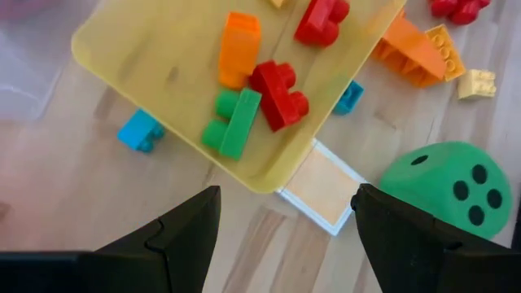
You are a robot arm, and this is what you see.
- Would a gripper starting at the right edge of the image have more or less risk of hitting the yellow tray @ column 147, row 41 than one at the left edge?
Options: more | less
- less
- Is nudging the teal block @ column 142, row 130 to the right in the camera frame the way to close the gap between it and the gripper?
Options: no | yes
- yes
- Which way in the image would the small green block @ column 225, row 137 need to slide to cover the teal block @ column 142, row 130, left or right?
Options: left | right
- left
